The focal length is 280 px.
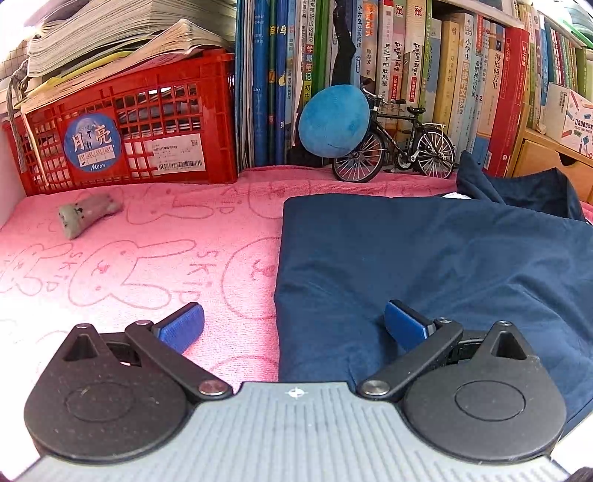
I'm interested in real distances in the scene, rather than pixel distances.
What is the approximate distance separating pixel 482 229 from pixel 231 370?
18.7 cm

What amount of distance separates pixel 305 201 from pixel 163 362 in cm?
16.3

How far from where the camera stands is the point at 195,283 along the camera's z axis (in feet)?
0.559

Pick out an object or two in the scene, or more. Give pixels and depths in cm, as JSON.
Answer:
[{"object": "towel", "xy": [148, 260], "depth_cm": 18.7}, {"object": "jacket", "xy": [426, 260], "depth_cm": 15.8}, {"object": "model bicycle", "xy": [397, 148], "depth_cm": 28.1}, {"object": "plush ball", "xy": [334, 121], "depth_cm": 23.7}, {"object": "crate", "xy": [130, 130], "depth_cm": 24.8}]

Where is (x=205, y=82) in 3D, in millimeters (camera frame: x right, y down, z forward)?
(-86, -149, 223)

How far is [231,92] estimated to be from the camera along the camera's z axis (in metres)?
0.244

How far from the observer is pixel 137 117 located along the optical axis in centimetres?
23.9

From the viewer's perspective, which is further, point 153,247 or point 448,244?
point 153,247

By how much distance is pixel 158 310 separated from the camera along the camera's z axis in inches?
5.98

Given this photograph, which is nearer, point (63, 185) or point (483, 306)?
point (483, 306)

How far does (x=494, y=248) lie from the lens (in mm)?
152

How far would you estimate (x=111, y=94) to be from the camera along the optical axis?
218 mm

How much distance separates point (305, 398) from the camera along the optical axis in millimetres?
58

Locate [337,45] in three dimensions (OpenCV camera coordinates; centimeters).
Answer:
(4.2, -19.4, 22.4)

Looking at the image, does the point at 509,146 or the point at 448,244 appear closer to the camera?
the point at 448,244

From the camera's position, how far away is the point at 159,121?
0.245 metres

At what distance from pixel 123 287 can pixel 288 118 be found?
21.9 cm

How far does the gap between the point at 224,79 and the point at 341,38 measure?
122 mm
